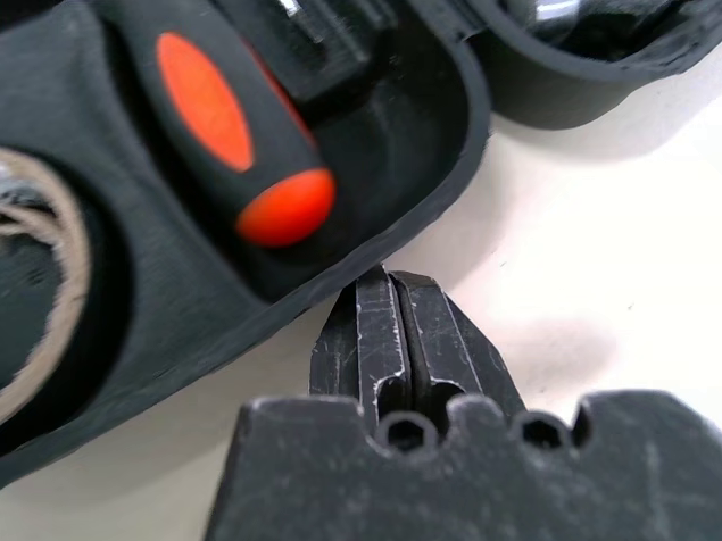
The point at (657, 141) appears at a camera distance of 12.4 centimetres.
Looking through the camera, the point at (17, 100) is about 9.5 centimetres away.
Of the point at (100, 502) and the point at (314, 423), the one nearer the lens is the point at (314, 423).
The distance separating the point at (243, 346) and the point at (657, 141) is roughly 12.1 centimetres.
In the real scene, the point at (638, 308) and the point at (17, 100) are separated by 15.0 centimetres, point to point.
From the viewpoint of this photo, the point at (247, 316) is 8.5 centimetres away.
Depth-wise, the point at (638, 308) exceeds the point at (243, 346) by 3.4 centimetres.
